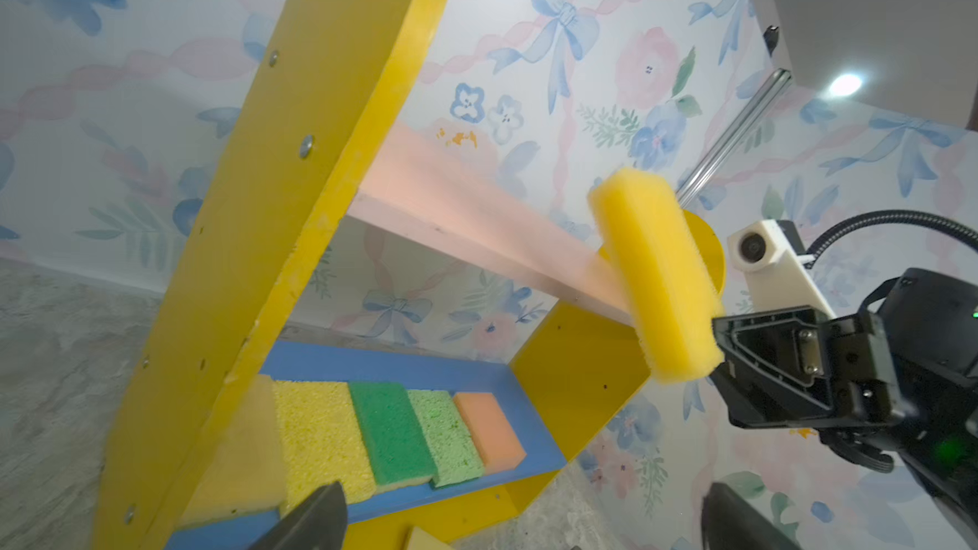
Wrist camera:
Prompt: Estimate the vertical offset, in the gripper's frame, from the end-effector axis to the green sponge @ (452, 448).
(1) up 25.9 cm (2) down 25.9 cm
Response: 2

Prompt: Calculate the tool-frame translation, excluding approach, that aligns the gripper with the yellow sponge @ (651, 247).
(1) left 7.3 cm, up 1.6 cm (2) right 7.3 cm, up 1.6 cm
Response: 2

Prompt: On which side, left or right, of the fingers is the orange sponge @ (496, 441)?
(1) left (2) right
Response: 1

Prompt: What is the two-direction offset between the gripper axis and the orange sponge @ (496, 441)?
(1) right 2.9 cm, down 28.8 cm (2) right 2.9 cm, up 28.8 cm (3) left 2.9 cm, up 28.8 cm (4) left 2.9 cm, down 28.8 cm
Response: 4

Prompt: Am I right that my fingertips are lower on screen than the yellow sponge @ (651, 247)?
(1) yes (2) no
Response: 1

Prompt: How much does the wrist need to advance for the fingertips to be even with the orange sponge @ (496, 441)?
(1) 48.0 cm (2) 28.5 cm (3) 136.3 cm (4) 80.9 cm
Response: 2

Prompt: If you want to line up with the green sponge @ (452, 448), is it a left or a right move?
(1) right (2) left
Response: 2

